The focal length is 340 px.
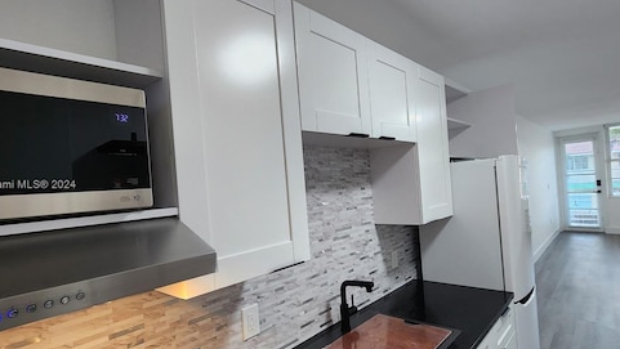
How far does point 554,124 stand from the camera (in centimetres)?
657

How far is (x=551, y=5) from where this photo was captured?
5.71ft

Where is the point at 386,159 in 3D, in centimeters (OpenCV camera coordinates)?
(45, -9, 196)

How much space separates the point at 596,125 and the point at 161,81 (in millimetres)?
9068

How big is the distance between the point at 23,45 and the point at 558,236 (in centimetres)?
903

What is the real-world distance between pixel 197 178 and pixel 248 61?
0.40 metres

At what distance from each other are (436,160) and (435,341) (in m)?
1.00

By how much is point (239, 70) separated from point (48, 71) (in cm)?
46

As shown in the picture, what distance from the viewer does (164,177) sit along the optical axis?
0.92 meters

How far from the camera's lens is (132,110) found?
2.75ft

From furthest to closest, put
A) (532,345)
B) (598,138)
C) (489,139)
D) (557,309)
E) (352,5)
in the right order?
(598,138) > (557,309) > (489,139) > (532,345) > (352,5)

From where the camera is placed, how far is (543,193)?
642cm

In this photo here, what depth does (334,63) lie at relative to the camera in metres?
1.36

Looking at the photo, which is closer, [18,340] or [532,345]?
[18,340]

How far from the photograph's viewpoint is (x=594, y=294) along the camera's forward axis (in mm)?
3990

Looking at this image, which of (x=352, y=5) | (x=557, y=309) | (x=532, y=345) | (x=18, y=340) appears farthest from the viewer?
(x=557, y=309)

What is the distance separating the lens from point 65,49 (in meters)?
1.03

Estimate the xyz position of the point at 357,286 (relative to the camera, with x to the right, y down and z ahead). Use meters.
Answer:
(0.24, 0.57, 1.69)

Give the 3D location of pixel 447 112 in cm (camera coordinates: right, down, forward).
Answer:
(114, -51, 277)

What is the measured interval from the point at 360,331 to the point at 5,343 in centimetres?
131

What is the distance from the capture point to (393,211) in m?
1.95

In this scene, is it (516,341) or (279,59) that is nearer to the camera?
(279,59)

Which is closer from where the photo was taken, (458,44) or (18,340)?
(18,340)
